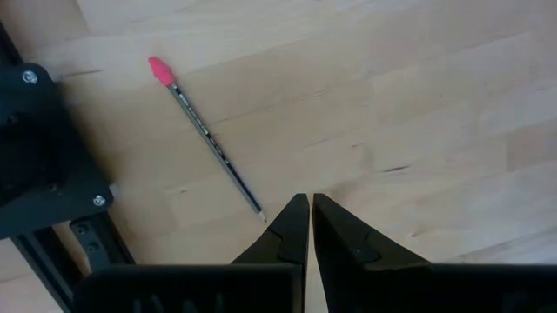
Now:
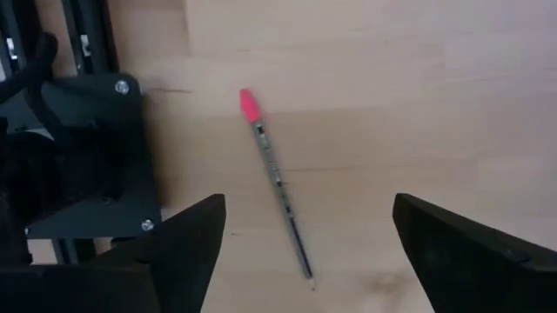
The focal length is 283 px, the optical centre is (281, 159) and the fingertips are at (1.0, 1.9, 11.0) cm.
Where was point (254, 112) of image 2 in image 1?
[168, 76]
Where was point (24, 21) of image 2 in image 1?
out of view
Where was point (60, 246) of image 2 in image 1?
[22, 242]
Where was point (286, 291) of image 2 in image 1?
[243, 228]
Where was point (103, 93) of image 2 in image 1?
[13, 87]
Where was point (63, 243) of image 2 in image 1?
[24, 237]
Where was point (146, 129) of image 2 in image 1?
[70, 114]
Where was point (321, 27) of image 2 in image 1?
out of view
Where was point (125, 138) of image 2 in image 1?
[51, 126]
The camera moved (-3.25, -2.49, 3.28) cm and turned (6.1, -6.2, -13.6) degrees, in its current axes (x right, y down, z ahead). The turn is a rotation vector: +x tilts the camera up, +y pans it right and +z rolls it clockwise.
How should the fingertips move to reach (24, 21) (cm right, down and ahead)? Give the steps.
In image 1: out of view, so can't triangulate
Depth ~ 20.1 cm
Right of the camera ~ -18.4 cm
Down from the camera ~ -9.9 cm
Offset = (right, down, depth) - fingertips = (-18.4, -9.9, 20.1) - (1.0, 1.9, 11.0) = (-19.4, -11.8, 9.1) cm
Would the fingertips close on that exact spot? no
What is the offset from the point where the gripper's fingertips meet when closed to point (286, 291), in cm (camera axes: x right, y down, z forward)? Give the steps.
In image 1: (243, 228)
Lens distortion: small
With the camera's turn undone = (243, 228) rotated by (-6.1, 6.2, 13.6) degrees = (254, 252)
Shift in y = 252 - 291 = -39 px
Pixels from centre = 252 - 159 = 93 px
Depth = (focal length * move down - pixels from centre * move ahead) / shift = (283 * (-2.49) - 93 * 3.28) / (-39) = (-704.67 - 305.04) / (-39) = -1009.71 / (-39) = 25.9 cm
Right of the camera = (x - centre x) * depth / focal length = (286 - 281) * 25.9 / 283 = 0.5 cm
Down from the camera = (y - centre y) * depth / focal length = (291 - 159) * 25.9 / 283 = 12.1 cm
Offset = (right, down, depth) - fingertips = (0.5, 12.1, 25.9) - (1.0, 1.9, 11.0) = (-0.5, 10.2, 14.9) cm
Would the fingertips close on that exact spot? no
